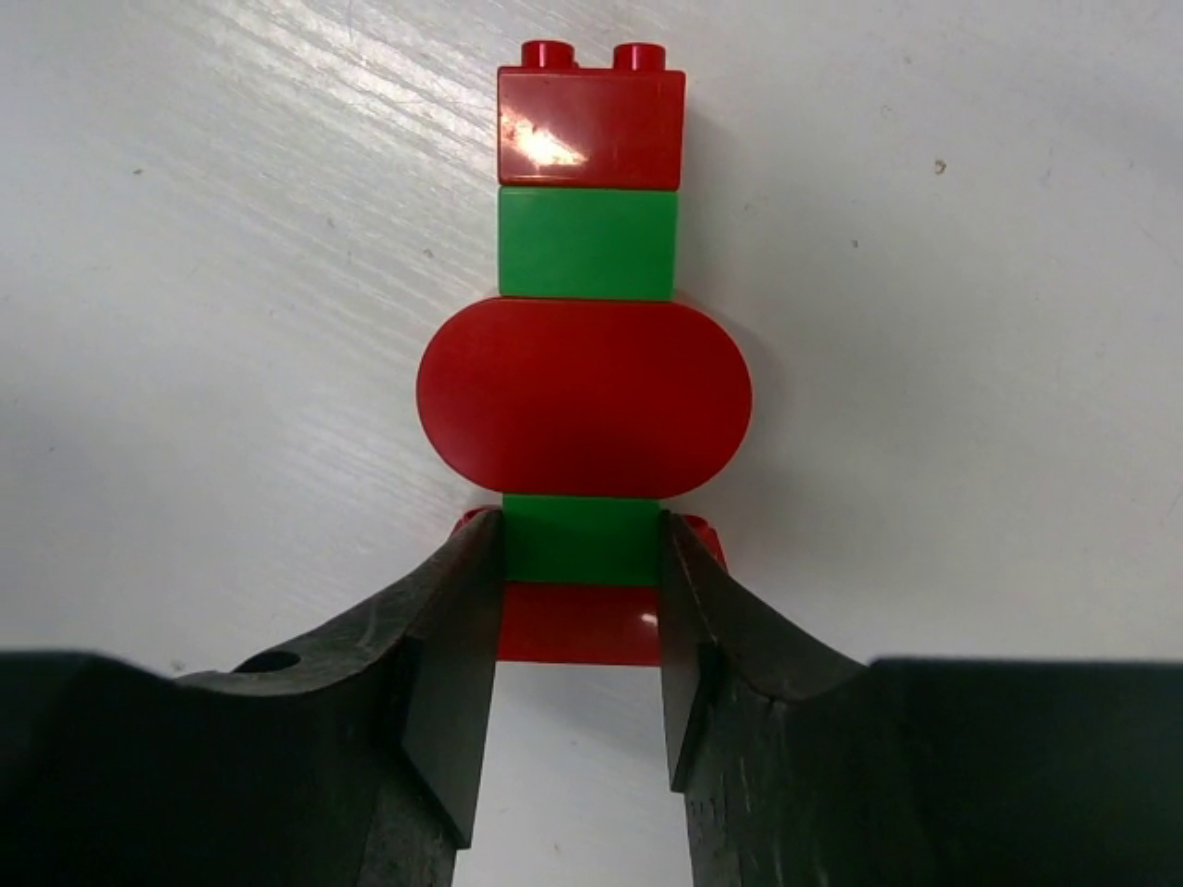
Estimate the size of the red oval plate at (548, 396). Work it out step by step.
Actual size ~ 6.2 cm
Opposite edges: (416, 393), (751, 403)
Size in the image = sqrt((751 - 416)**2 + (403 - 393)**2) = 335 px
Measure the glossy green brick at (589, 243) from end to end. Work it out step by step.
Actual size ~ 3.1 cm
Opposite edges: (500, 241), (675, 246)
Size in the image = sqrt((675 - 500)**2 + (246 - 241)**2) = 175 px
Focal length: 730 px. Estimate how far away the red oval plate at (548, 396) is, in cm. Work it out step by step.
Depth = focal length * actual size / size in the image = 730 * 6.2 / 335 = 13.5 cm
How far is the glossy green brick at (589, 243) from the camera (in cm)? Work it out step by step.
Depth = focal length * actual size / size in the image = 730 * 3.1 / 175 = 12.9 cm
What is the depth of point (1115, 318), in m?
0.16
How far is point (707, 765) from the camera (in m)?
0.07
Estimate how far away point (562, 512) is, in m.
0.14
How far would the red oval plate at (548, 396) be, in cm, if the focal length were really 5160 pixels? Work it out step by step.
Depth = focal length * actual size / size in the image = 5160 * 6.2 / 335 = 95.5 cm
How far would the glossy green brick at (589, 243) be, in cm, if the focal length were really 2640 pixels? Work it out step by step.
Depth = focal length * actual size / size in the image = 2640 * 3.1 / 175 = 46.8 cm
